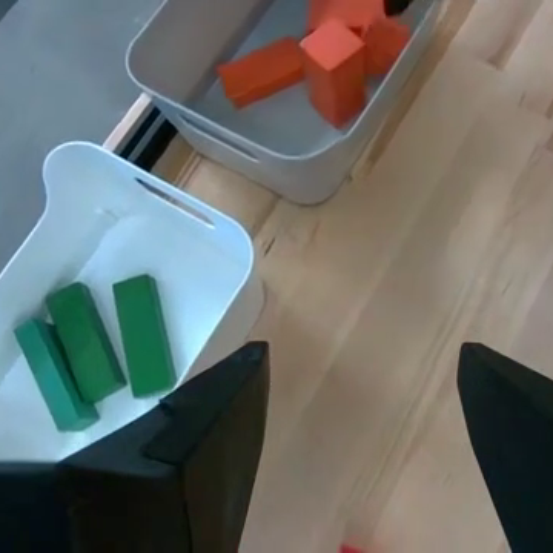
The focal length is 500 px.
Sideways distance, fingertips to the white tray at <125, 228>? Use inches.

Left 5.9 in.

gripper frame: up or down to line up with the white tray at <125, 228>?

Down.

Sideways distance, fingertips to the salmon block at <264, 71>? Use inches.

Left 2.2 in.

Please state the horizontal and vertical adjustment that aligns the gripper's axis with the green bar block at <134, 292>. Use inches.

Left 5.3 in; down 2.3 in.

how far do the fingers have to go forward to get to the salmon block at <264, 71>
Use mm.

Roughly 285 mm.

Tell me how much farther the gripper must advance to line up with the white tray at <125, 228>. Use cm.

Roughly 23.6 cm.

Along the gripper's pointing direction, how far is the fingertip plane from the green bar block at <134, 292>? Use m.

Roughly 0.197 m.

